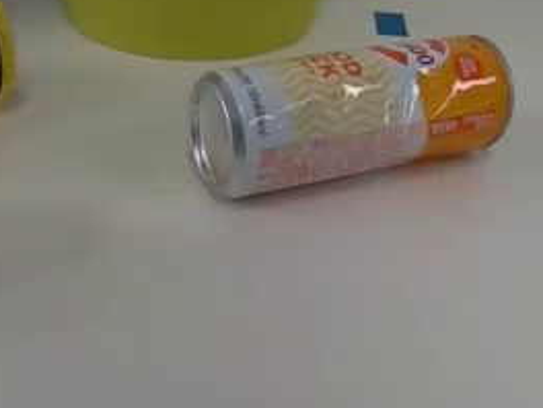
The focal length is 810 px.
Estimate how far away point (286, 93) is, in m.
0.32
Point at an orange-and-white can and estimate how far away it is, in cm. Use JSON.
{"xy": [254, 130], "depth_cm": 30.8}
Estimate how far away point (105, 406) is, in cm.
24.9
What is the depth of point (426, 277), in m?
0.31
